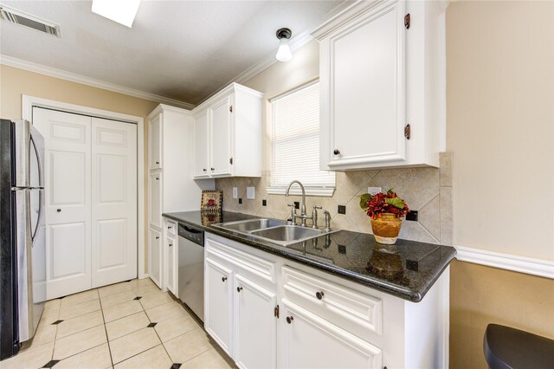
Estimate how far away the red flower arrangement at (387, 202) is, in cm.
126.8
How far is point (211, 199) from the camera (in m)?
3.002
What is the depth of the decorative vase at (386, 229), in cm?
126.3
